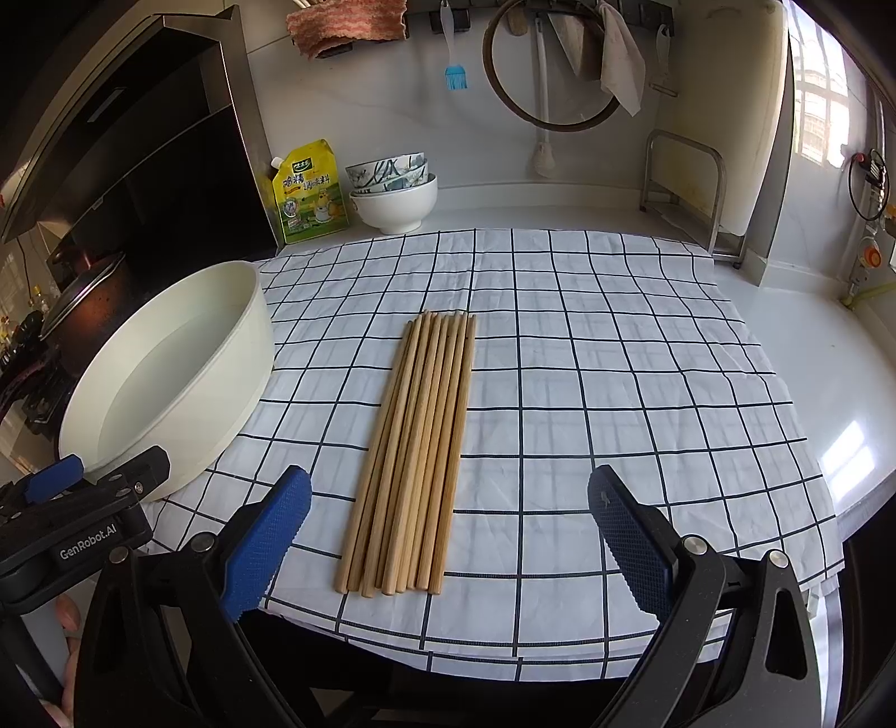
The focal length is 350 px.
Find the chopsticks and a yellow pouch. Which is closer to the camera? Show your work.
Chopsticks: at (418, 443), depth ~ 21.3 cm
Yellow pouch: at (308, 192), depth ~ 49.6 cm
Comparison: 21.3 < 49.6
Answer: chopsticks
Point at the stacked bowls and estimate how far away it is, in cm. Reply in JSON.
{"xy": [394, 192], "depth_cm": 40.7}
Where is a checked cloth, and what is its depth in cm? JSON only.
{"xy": [615, 392], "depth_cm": 23.7}
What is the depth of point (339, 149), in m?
0.462
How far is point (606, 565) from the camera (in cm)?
15.4
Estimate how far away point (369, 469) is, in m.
0.211
